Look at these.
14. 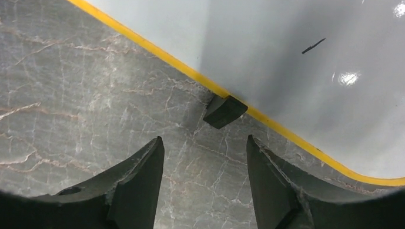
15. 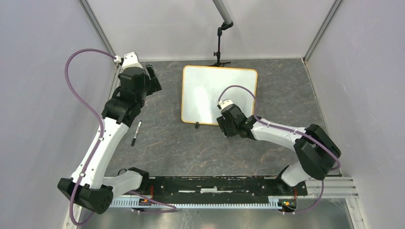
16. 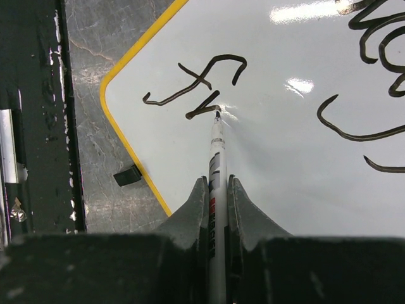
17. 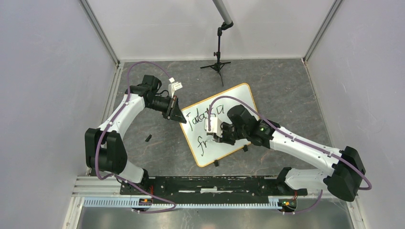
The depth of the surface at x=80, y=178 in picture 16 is 0.277 m.
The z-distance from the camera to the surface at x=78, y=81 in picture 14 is 0.172 m.
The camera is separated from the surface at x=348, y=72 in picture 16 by 0.139 m.
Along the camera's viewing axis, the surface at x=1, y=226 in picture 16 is 0.270 m out.
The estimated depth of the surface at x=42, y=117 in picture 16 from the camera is 0.272 m.
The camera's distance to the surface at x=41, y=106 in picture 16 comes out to 0.272 m.
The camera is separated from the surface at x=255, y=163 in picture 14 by 0.117 m.
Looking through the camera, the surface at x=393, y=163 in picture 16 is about 0.142 m away.
